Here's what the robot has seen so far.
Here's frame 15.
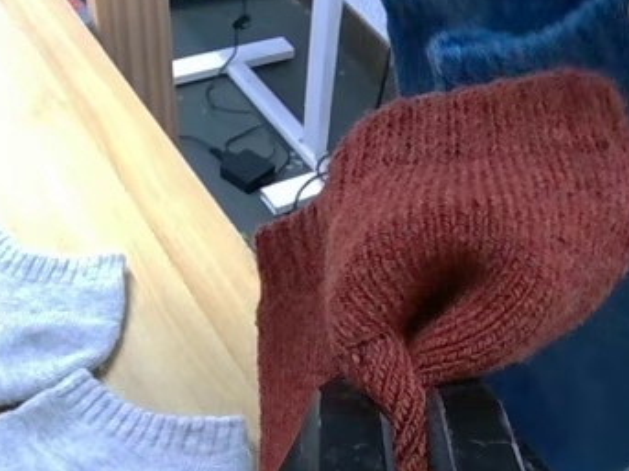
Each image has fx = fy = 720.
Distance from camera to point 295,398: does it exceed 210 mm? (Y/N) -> N
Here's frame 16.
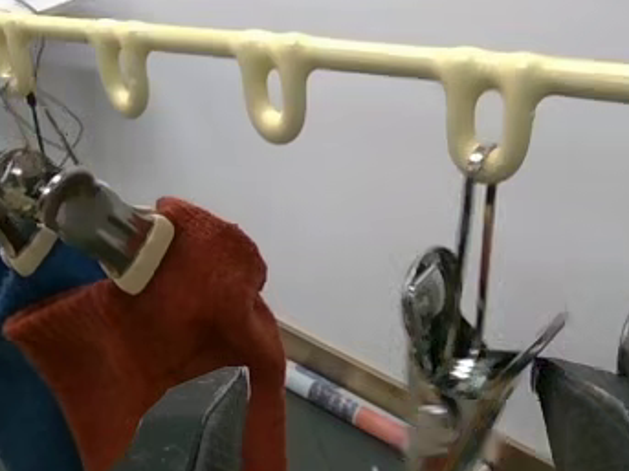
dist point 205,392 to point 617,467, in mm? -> 49 mm
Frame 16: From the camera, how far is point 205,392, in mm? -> 88 mm
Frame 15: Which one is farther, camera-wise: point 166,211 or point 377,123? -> Point 166,211
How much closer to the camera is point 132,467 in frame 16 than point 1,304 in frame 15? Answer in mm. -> 199 mm
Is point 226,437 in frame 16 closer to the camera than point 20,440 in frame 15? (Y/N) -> Y
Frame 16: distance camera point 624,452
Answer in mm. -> 74 mm
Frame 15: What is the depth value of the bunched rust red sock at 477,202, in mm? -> 87 mm
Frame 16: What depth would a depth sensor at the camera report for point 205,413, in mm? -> 81 mm
